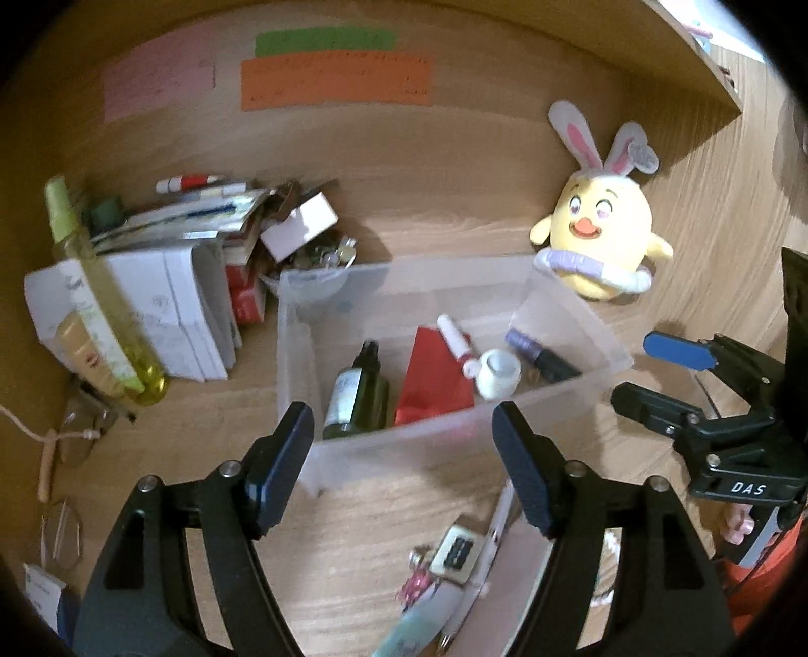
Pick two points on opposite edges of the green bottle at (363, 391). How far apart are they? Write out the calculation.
Actual span: about 3.8 cm
Edges: (334, 387), (388, 395)
Apparent span = sqrt((388 - 334)^2 + (395 - 387)^2) = 55 px
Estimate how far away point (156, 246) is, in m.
0.167
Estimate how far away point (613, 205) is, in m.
0.297
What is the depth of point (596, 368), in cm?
23.7
